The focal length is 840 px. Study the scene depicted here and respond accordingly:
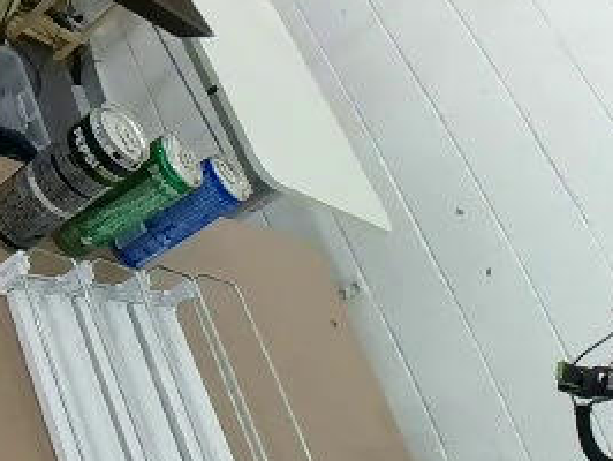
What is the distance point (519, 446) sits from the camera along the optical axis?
6.321 feet

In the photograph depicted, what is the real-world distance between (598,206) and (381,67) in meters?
0.725

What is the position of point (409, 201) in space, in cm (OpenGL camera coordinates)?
(27.1, 7.6, -219.0)

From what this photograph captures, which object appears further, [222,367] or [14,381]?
[222,367]

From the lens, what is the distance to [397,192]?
7.265ft

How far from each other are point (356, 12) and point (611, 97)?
791mm

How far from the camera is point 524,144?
2.078m

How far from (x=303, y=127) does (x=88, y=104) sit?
1288mm

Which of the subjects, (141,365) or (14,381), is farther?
(141,365)

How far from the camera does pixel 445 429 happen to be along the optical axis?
2.026 meters

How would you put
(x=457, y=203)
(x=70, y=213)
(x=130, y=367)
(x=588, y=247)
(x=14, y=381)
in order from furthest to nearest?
(x=457, y=203)
(x=588, y=247)
(x=130, y=367)
(x=70, y=213)
(x=14, y=381)

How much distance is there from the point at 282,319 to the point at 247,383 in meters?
0.165

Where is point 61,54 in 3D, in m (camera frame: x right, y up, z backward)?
(-0.777, 0.573, -2.562)

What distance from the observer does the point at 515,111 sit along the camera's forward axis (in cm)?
210.9

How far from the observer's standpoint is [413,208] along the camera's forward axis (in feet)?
7.159

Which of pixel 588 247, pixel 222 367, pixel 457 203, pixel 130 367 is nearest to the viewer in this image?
pixel 130 367

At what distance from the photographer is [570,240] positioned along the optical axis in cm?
197.3

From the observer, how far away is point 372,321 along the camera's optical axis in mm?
2175

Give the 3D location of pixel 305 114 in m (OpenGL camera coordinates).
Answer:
(0.000, 0.229, -1.638)

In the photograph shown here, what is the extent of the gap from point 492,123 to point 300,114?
72.5 cm

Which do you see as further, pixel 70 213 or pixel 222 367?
pixel 222 367

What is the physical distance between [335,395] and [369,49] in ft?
4.944

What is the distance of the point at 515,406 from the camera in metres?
1.955
